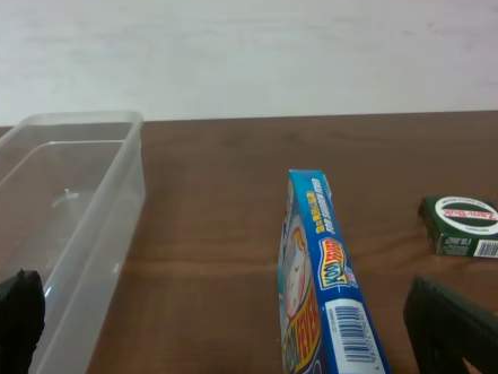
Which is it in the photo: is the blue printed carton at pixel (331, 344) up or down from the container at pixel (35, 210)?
down

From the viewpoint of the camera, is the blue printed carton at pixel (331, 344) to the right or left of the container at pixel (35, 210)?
right

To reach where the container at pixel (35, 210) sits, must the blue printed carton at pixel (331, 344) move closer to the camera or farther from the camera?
farther

